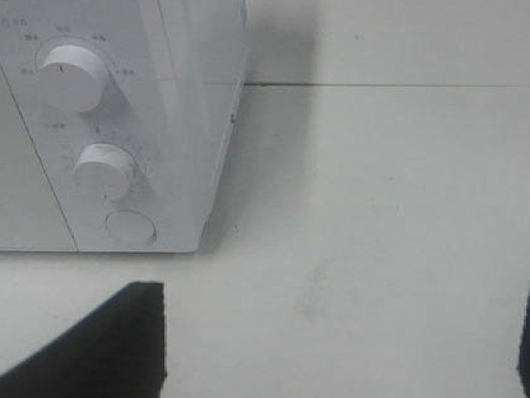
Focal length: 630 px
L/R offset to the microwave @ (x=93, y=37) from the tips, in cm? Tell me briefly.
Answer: About 13.7 centimeters to the left.
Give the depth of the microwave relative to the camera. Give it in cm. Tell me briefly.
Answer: Looks like 36.5 centimeters.
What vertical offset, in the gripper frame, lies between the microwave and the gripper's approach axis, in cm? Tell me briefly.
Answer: Offset is 0.7 centimeters up.
